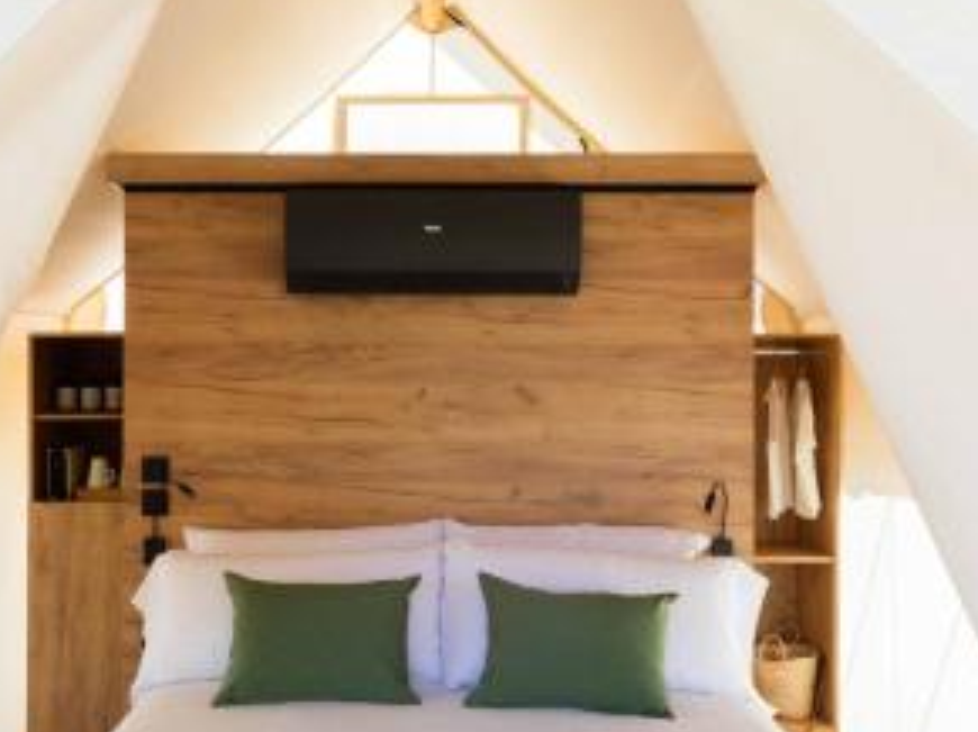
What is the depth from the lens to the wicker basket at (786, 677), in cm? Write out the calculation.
Edges: (785, 632), (785, 720)
Real size across the line of sight ~ 37.0 cm
Size in pixels = 720 - 632 = 88 px
Focal length ~ 1030 px
Distance = focal length * real size / size in pixels = 1030 * 37.0 / 88 = 433.1 cm
